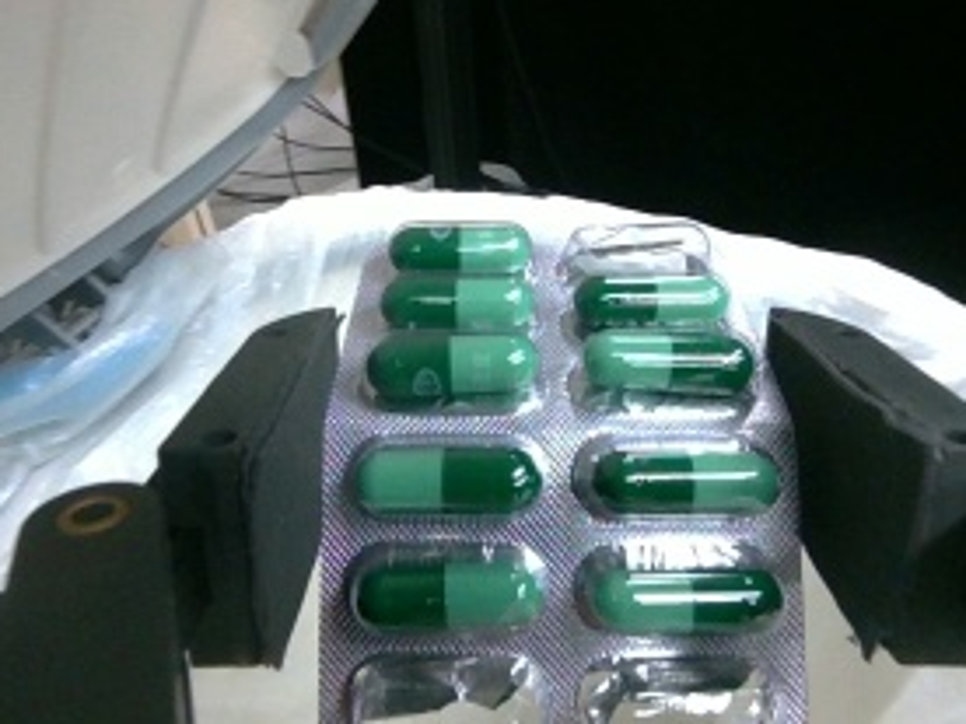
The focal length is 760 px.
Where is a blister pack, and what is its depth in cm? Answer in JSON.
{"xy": [558, 547], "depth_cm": 8.3}
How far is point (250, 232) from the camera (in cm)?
20.5
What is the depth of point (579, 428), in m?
0.089
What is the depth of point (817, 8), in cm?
84.2
